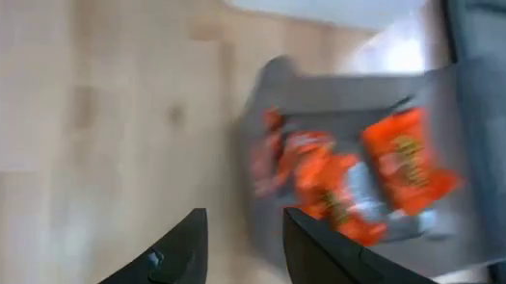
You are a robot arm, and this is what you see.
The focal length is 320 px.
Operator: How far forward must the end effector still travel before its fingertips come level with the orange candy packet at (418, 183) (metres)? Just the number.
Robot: 0.143
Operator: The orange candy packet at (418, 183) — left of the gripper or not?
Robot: No.
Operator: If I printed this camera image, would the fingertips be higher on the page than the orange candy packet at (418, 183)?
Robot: No.
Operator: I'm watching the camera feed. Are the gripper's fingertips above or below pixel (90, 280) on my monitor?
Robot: Above.
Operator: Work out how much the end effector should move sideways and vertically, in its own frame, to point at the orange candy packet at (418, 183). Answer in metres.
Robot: right 0.152; down 0.045
